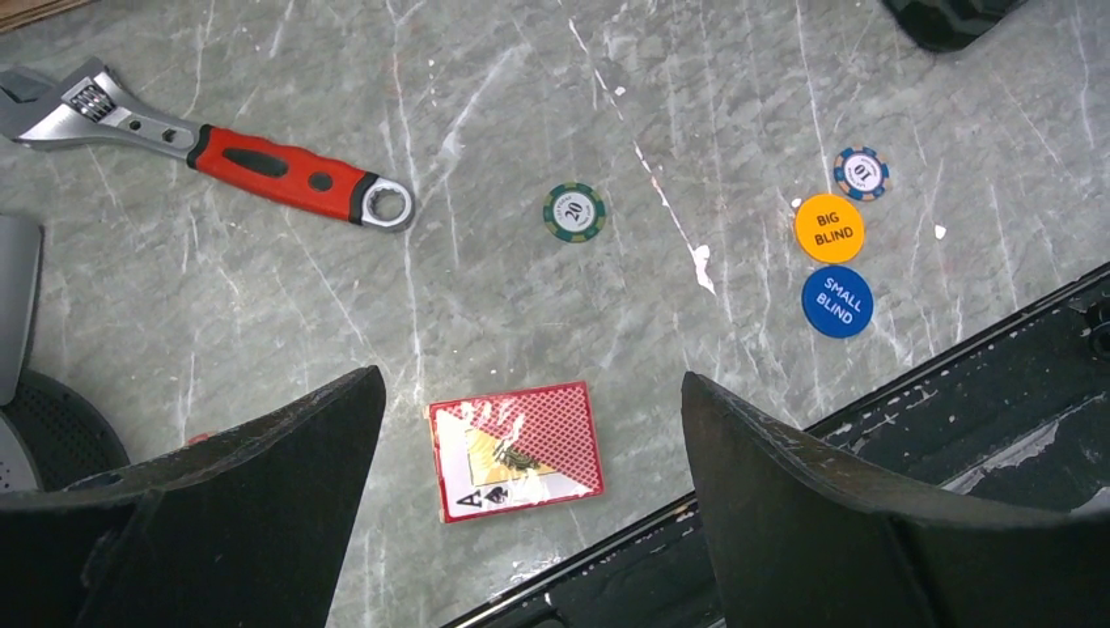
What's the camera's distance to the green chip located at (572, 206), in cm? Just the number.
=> 36.5
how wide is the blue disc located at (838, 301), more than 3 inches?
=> Nope.
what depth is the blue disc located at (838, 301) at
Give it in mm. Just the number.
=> 372
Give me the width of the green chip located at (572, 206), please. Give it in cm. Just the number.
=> 4.0
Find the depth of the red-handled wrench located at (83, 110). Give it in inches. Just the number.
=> 13.0
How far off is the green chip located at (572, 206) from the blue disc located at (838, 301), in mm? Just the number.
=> 187
